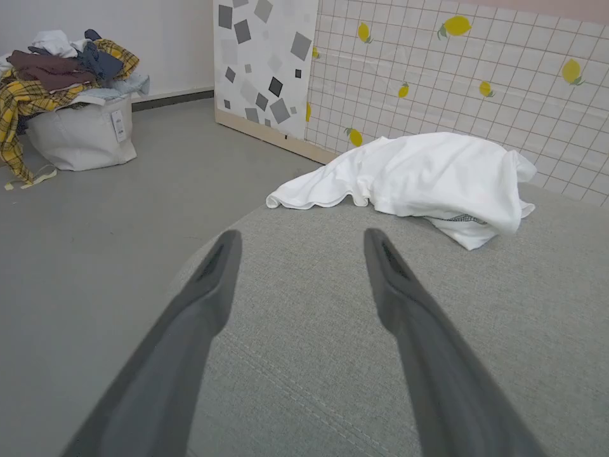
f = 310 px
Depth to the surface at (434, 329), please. about 3 inches
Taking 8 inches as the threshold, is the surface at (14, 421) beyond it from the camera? yes
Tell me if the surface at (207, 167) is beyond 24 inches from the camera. yes
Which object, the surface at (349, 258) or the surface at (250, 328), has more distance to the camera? the surface at (349, 258)
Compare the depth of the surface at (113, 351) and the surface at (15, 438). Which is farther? the surface at (113, 351)
